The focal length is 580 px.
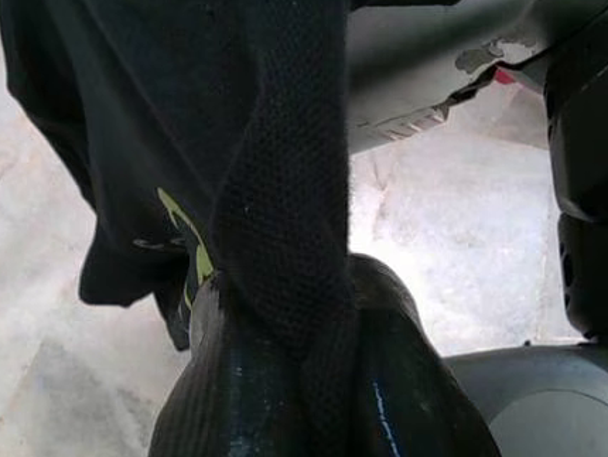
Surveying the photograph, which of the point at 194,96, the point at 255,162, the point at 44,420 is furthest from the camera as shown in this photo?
the point at 44,420

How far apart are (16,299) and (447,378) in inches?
34.09

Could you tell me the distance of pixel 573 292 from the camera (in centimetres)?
23.4

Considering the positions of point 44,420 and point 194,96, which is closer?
point 194,96

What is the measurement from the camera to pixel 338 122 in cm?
6.6

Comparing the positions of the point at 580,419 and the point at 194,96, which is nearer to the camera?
the point at 194,96

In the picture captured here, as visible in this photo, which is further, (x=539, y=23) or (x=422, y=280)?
(x=422, y=280)

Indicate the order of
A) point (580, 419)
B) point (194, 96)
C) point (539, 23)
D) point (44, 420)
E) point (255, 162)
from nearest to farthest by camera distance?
1. point (255, 162)
2. point (194, 96)
3. point (580, 419)
4. point (539, 23)
5. point (44, 420)

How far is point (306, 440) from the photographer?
0.058 metres

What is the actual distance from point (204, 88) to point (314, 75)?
2.3cm

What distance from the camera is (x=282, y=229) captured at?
0.209 feet

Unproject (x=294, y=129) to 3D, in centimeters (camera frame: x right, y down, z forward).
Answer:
(-0.1, -1.1, 6.4)

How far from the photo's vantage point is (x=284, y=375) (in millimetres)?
60

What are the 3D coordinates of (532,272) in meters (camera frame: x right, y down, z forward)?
(0.354, 0.069, 0.918)

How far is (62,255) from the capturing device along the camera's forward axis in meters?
0.837

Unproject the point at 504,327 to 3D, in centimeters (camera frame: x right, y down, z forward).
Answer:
(30.0, 15.0, 88.1)

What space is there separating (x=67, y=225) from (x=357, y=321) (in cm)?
87.1

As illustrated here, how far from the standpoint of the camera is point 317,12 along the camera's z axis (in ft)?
0.220

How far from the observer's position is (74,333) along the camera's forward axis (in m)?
0.802

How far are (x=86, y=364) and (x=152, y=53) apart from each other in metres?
0.787

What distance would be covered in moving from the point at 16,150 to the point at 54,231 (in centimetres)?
15.4

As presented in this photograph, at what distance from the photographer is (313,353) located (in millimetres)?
62

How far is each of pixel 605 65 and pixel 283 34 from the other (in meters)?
0.192
